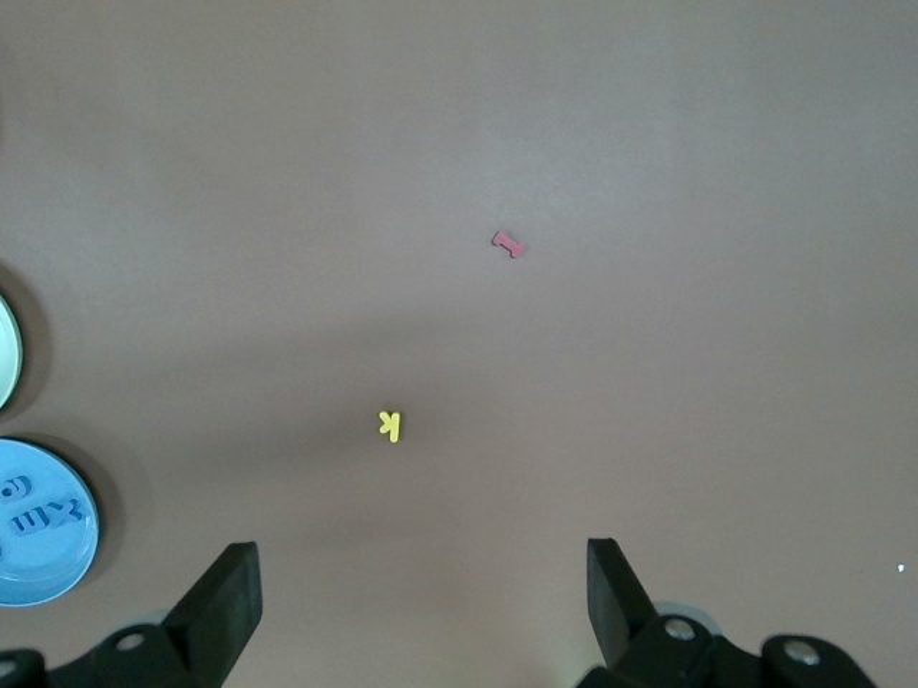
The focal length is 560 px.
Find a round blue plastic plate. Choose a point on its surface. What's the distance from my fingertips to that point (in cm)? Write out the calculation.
Where the fingertips would meet: at (425, 548), depth ≈ 16.4 cm
Round blue plastic plate: at (49, 516), depth ≈ 62.0 cm
Forward = object depth - fingertip depth = 62.0 - 16.4 = 45.6 cm
Right of the fingertips ≈ -45.5 cm
Down from the fingertips ≈ 13.3 cm
Distance = √(forward² + right² + down²) = √(45.6² + (-45.5)² + 13.3²) = 65.8 cm
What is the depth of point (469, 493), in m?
0.635
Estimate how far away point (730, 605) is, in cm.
66.2
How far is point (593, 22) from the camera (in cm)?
55.3
